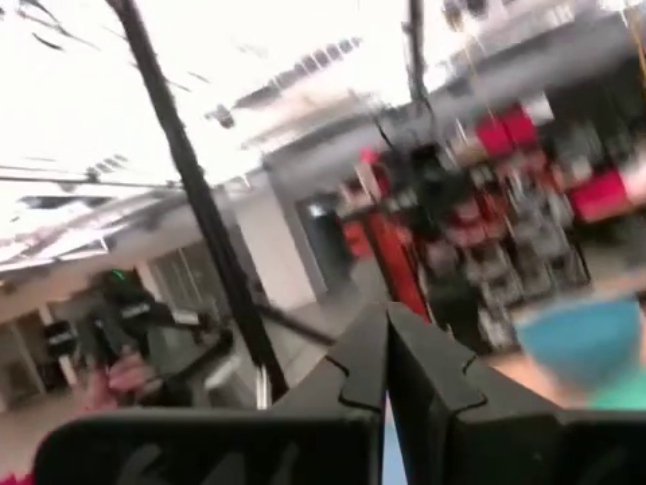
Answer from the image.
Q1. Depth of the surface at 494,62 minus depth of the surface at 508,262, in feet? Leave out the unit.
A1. 3.4

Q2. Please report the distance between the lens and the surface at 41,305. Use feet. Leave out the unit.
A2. 14.3

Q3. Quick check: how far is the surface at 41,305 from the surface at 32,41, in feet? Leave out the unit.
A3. 9.8

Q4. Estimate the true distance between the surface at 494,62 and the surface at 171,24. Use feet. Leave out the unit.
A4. 7.4

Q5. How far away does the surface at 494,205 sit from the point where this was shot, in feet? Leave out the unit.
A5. 7.0

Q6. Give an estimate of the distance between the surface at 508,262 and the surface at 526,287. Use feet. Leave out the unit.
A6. 0.5

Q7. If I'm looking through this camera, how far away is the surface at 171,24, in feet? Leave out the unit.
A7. 7.9

